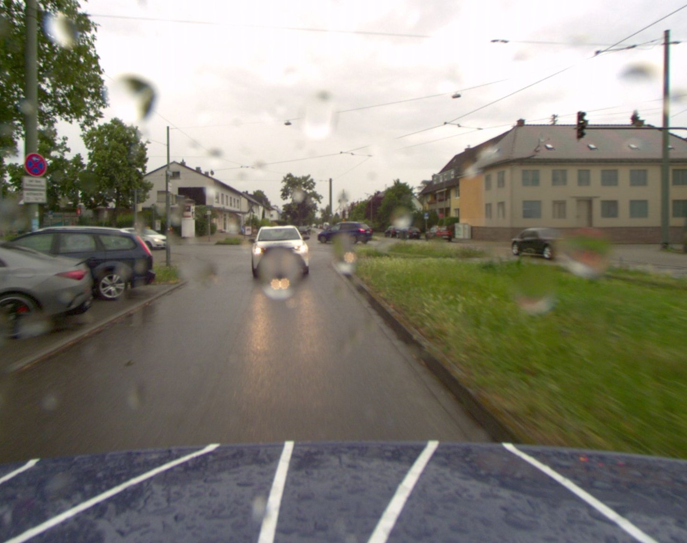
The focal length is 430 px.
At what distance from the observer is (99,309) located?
8140mm

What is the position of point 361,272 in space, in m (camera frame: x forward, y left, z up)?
(12.14, -0.42, 0.02)

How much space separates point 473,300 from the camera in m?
7.82

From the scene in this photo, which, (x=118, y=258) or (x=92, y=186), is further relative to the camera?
(x=92, y=186)

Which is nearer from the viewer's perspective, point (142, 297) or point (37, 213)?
point (142, 297)

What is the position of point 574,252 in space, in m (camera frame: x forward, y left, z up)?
(17.72, -8.73, 0.83)

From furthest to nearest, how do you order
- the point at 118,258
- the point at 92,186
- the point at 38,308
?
the point at 92,186, the point at 118,258, the point at 38,308

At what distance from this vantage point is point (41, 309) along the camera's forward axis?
5571 mm

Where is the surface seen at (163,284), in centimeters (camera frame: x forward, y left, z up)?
(1139, 507, -35)

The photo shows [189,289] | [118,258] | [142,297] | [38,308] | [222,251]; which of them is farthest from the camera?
[222,251]

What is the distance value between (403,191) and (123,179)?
45.7 metres

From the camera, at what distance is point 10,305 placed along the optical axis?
5372mm

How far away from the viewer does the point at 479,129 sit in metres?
18.4

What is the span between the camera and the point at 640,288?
1045 centimetres

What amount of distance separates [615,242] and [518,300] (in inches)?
1395

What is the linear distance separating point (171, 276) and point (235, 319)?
19.3 ft

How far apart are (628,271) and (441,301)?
7.64 meters

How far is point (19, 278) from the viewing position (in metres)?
5.51

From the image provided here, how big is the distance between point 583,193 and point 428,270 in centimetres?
3225

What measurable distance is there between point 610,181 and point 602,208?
8.77ft

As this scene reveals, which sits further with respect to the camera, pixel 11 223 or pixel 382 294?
pixel 11 223

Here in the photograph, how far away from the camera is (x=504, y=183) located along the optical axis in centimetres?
3850

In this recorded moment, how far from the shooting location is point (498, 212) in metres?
39.7
